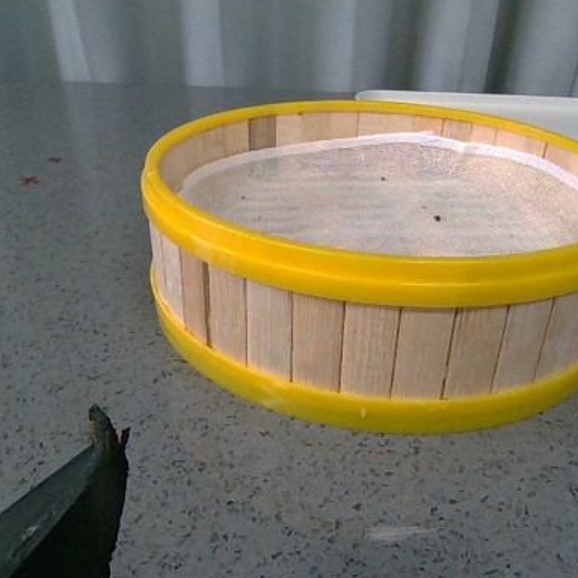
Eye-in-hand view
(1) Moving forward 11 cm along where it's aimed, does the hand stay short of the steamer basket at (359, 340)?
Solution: no
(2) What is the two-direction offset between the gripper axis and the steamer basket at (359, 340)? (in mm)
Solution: right 5 mm, then down 30 mm
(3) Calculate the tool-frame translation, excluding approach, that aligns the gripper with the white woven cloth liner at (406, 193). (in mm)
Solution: right 42 mm, then down 33 mm
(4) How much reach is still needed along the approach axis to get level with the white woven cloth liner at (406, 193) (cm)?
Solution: 25.4 cm
